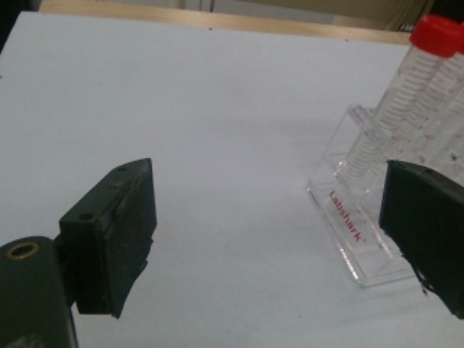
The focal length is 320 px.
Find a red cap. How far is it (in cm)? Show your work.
Position in the image: (438, 35)
Edge pixels: (416, 24), (459, 46)
Apparent size = √((459 - 416)² + (46 - 24)²) = 48 px
Real size ≈ 2.1 cm
Depth = focal length · real size / apparent size = 320 · 2.1 / 48 = 14.0 cm
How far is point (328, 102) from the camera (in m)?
0.32
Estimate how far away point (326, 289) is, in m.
0.18
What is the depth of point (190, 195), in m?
0.21
